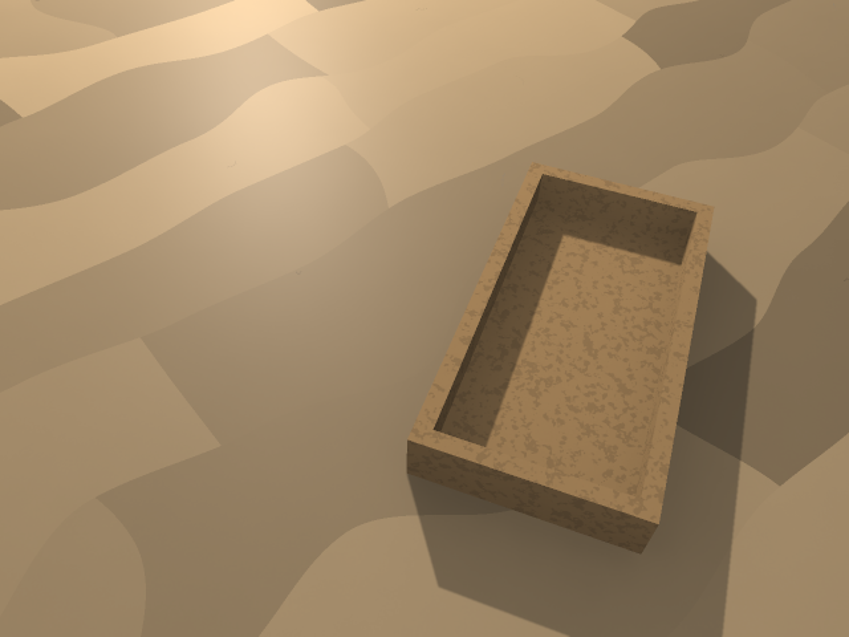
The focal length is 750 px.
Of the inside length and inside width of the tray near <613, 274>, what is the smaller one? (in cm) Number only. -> 6.0
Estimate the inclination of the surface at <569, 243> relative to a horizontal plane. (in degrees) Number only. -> 0
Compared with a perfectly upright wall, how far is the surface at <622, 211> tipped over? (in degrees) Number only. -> 0
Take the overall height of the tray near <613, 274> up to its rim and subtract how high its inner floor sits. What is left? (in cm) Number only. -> 1.3
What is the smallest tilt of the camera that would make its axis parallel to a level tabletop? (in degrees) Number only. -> 49
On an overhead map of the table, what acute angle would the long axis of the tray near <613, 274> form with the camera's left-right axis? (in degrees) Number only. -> 70
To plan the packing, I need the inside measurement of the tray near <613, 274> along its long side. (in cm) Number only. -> 12.6
